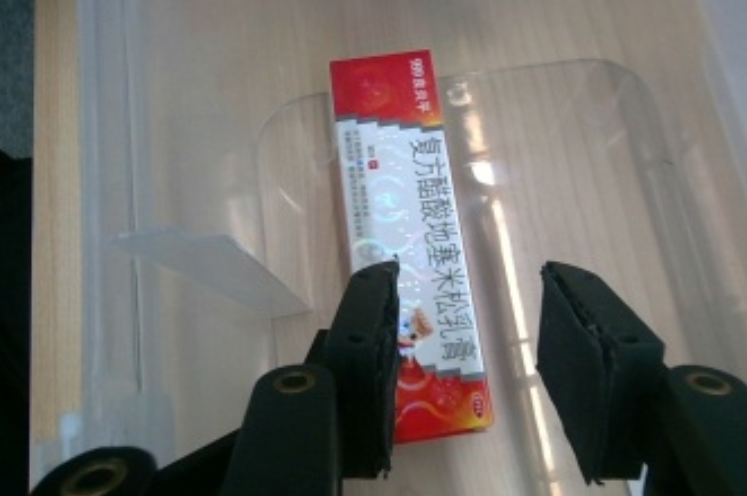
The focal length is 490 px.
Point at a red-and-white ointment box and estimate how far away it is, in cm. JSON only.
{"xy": [402, 226], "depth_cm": 16.7}
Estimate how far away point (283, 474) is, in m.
0.06
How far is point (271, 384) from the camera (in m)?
0.07
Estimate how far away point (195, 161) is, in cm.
19.9
